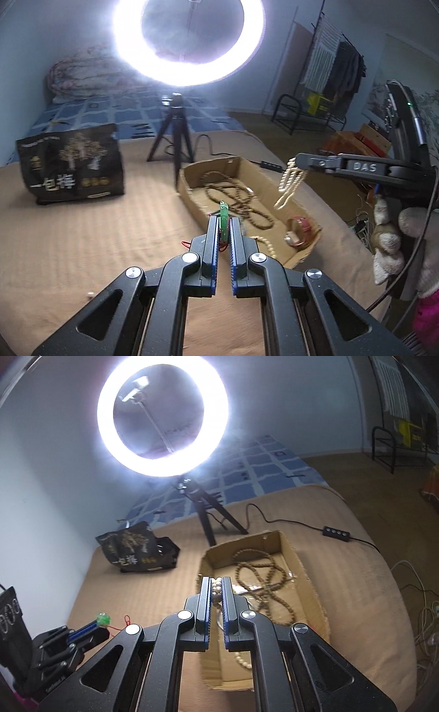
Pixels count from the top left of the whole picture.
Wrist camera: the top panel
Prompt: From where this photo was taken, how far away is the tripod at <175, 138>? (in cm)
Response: approx. 35.4 centimetres

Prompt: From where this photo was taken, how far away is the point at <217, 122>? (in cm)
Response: approx. 75.5 centimetres

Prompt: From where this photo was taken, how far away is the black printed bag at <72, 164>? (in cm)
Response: approx. 25.1 centimetres

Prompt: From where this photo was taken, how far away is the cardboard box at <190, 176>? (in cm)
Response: approx. 36.6 centimetres

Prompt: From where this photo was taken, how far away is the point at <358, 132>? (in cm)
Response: approx. 145.8 centimetres

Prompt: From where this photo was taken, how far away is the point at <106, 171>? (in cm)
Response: approx. 28.9 centimetres

